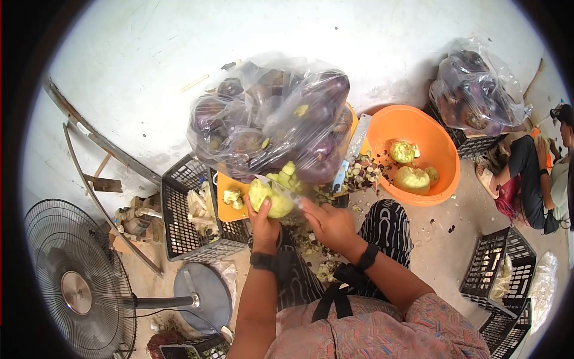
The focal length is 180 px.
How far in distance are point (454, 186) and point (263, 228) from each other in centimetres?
76.0

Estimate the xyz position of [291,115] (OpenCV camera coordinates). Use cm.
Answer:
(-2.7, -16.9, 39.3)

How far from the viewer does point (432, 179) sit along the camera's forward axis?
0.732m

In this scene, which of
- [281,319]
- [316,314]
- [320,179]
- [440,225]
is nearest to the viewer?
[316,314]

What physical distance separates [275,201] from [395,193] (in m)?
0.469

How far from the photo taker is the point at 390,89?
2.577 ft

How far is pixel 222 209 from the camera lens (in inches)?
24.37

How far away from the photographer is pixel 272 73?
1.546 feet

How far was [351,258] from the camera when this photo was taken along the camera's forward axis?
0.327 meters

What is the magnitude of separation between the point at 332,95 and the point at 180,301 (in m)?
1.082

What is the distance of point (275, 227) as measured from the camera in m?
0.419

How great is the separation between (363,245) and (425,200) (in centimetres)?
44.7

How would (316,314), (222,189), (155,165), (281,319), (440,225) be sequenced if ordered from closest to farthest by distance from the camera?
(316,314), (281,319), (222,189), (440,225), (155,165)

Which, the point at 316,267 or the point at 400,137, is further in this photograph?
the point at 400,137

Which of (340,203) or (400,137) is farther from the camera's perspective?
(400,137)

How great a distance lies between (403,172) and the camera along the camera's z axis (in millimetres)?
711

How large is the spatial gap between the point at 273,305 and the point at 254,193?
245 mm

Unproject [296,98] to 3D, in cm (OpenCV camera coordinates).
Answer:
(-1.6, -21.3, 39.0)

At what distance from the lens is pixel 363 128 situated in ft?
2.046

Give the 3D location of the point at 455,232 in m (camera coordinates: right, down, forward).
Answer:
(0.767, 0.215, 0.675)

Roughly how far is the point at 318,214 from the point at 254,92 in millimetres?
379

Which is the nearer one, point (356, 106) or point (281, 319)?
point (281, 319)

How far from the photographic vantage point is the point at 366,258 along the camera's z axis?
0.329 metres
